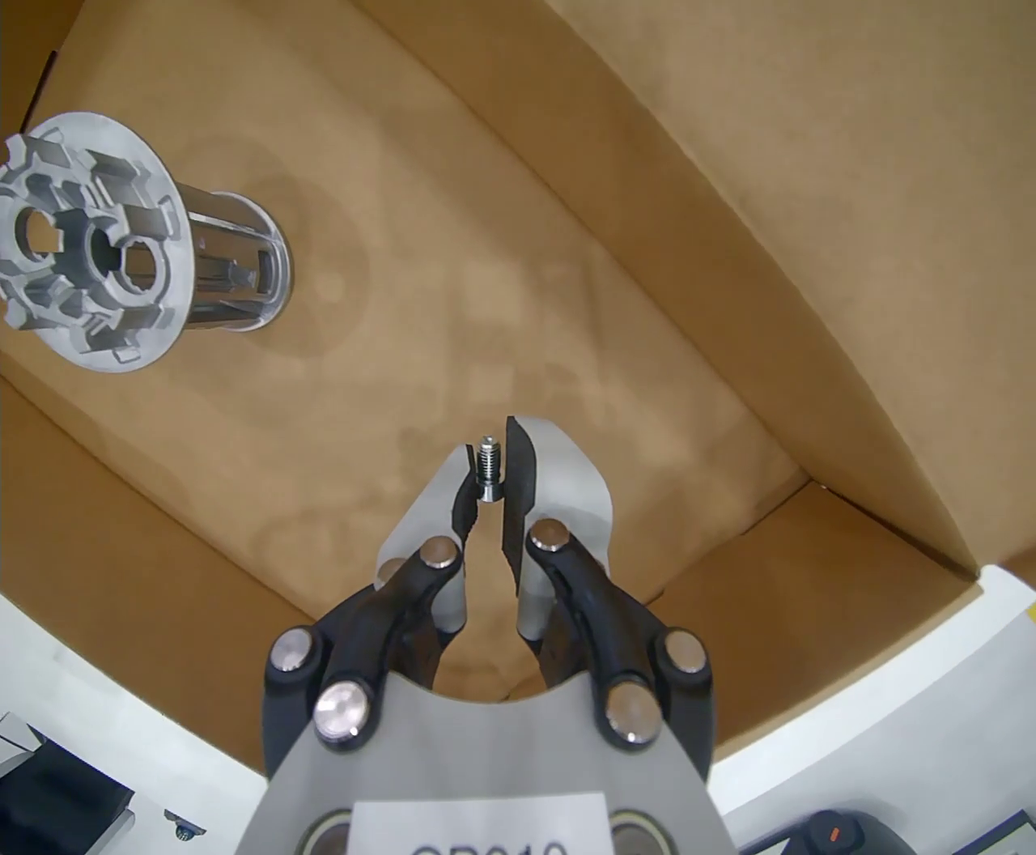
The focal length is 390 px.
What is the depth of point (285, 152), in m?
0.12
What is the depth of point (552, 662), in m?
0.08
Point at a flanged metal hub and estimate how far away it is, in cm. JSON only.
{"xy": [121, 249], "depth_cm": 8.2}
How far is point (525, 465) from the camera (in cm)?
10.3
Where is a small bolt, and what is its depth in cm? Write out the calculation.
Pixel: (490, 468)
Opposite edges: (487, 435), (490, 503)
Size in pixels = √((490 − 487)² + (503 − 435)²) = 68 px
Physical size ≈ 2.0 cm
Distance = focal length × physical size ÷ size in pixels = 390 × 2.0 ÷ 68 = 11.5 cm
